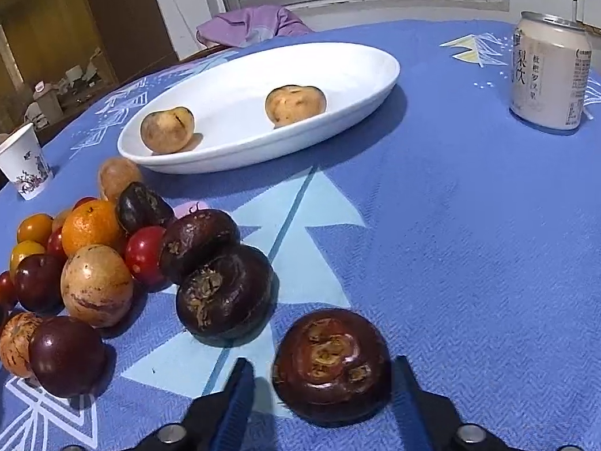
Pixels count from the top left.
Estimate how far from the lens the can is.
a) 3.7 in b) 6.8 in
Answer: b)
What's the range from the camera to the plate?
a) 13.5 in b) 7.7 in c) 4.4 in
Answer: a)
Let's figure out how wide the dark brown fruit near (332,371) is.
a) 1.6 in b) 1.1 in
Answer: a)
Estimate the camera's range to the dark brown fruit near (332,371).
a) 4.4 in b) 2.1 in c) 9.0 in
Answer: a)
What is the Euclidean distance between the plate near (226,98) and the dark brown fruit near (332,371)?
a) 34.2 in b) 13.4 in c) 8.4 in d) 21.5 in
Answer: b)
